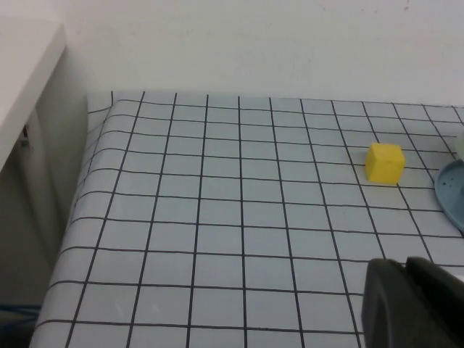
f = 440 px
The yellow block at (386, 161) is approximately 2 in in width.
